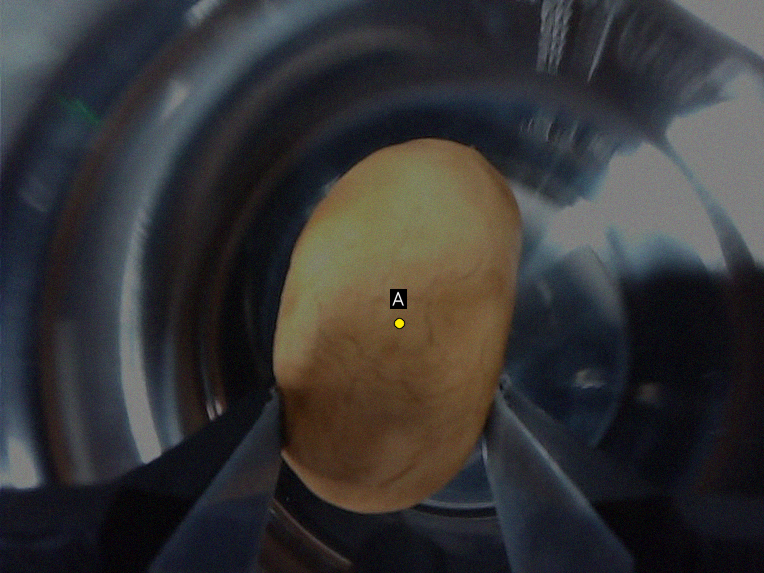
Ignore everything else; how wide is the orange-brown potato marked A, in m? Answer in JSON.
{"value_m": 0.050}
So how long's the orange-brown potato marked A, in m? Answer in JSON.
{"value_m": 0.083}
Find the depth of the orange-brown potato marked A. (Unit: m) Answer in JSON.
{"value_m": 0.108}
